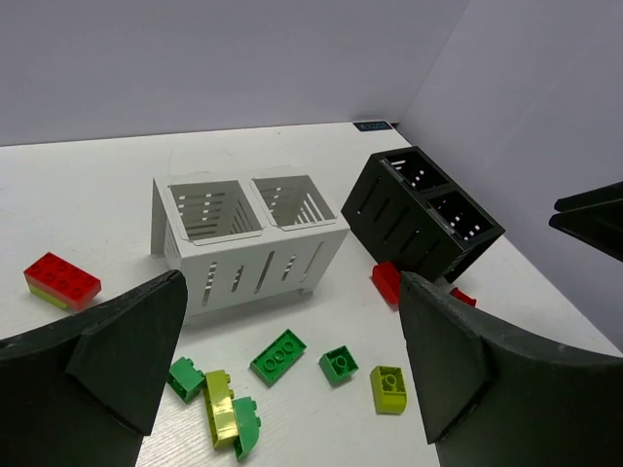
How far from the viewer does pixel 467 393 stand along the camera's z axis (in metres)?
0.085

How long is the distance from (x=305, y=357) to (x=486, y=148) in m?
0.617

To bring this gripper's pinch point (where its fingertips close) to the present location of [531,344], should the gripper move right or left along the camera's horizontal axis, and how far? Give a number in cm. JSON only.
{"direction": "right", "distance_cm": 5.1}

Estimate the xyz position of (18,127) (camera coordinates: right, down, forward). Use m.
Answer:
(-0.382, -0.146, 0.506)

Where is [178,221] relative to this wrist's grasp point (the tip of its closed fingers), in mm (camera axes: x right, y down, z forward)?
(-112, -32, 207)

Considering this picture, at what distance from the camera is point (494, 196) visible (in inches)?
31.93

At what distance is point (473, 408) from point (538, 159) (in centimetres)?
78.9

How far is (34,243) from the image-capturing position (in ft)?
1.430

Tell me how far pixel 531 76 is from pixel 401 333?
0.554 m

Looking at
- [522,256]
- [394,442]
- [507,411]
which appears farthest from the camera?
[522,256]

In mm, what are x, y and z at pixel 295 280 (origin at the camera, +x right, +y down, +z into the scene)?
(-11, 53, 466)

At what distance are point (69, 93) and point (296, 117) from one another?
398 millimetres

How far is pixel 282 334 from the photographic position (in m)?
0.447

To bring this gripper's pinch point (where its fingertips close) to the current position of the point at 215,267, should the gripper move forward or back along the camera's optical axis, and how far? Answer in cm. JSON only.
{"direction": "forward", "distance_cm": 21.8}

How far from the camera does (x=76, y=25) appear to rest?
0.454m

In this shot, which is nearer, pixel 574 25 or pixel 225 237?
pixel 225 237

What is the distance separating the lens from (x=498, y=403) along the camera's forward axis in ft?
0.236

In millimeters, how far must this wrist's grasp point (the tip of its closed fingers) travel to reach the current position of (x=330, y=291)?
386

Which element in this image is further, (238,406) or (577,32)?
(577,32)

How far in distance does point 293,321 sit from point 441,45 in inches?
27.69

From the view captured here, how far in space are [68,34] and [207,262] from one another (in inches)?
13.67

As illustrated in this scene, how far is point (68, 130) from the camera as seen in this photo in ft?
1.786

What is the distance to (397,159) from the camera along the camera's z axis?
1.911 feet

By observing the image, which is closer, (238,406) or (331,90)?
(238,406)

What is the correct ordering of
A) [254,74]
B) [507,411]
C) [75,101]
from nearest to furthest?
[507,411], [75,101], [254,74]

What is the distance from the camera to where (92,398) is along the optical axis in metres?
0.086

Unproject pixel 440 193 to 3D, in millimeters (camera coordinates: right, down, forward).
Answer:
(191, -62, 536)
